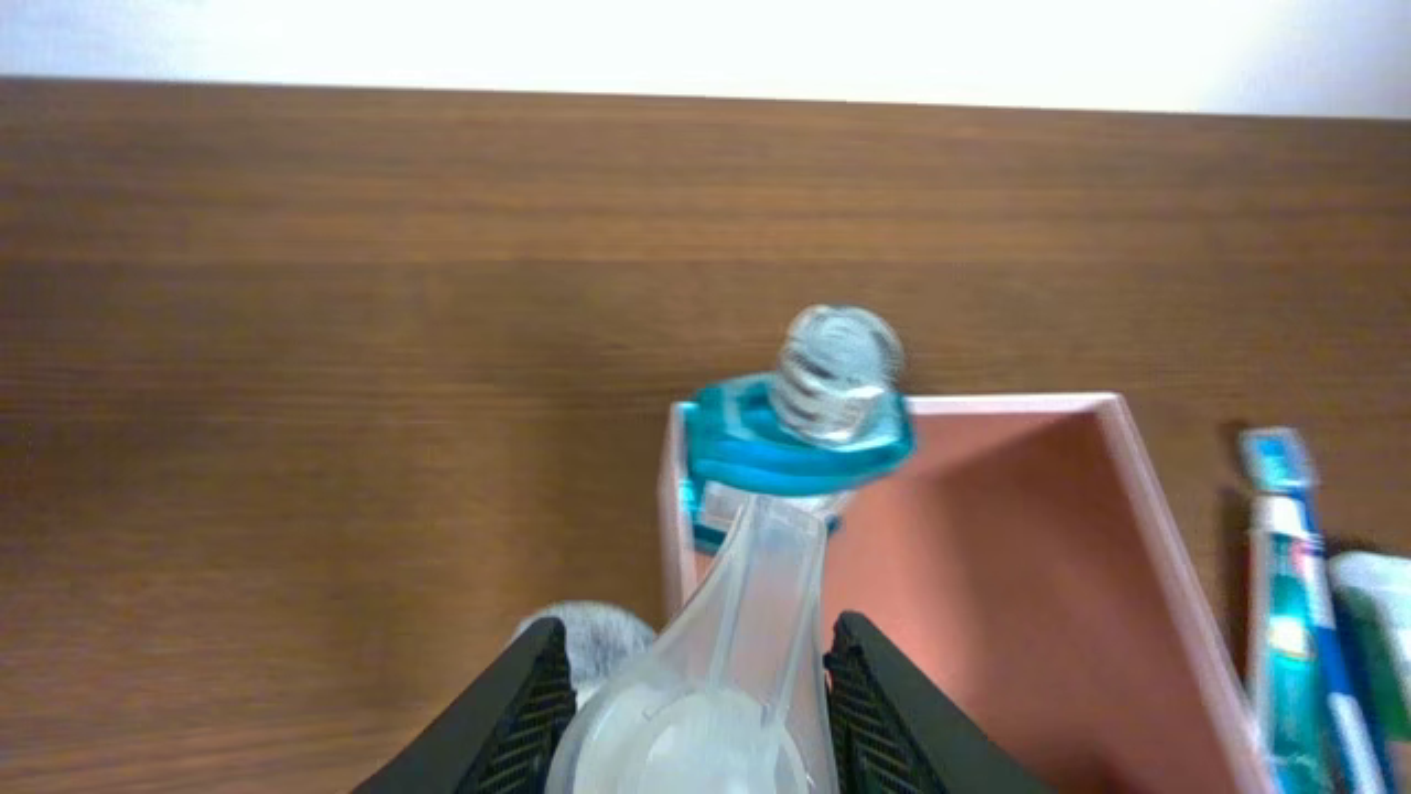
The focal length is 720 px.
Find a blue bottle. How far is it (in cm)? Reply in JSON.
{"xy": [796, 428], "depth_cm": 21.8}
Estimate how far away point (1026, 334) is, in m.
0.43
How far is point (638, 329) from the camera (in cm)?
40.6
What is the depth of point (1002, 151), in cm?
51.1
